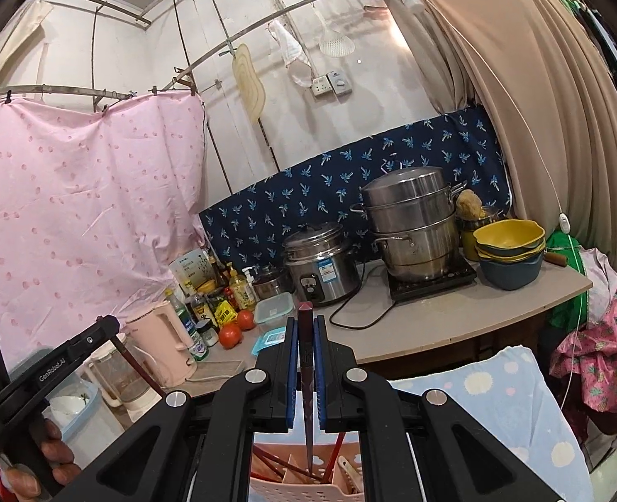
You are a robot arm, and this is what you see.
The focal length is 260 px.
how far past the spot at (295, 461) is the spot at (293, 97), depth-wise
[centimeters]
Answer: 80.7 centimeters
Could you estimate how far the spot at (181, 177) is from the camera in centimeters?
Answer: 108.7 centimeters
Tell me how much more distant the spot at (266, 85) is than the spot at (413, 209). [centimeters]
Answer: 42.1 centimeters
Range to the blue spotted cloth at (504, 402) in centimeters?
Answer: 29.6 centimeters
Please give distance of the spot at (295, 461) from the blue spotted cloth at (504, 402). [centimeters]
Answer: 37.2 centimeters
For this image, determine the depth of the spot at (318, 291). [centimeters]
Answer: 86.8 centimeters
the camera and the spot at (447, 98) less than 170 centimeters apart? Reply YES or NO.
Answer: YES
